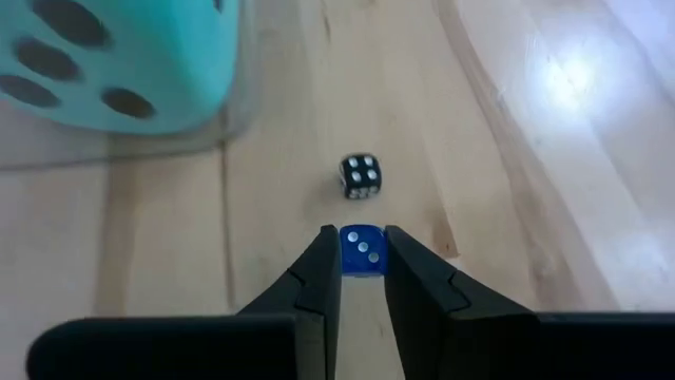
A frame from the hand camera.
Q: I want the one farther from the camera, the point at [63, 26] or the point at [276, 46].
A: point at [276, 46]
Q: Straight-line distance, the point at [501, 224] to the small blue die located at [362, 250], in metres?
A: 0.07
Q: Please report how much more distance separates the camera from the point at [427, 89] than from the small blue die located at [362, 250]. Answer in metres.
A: 0.07
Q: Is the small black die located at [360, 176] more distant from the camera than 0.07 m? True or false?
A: true
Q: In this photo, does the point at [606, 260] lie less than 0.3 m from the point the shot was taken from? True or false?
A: true
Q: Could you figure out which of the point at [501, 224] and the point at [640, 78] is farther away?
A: point at [640, 78]
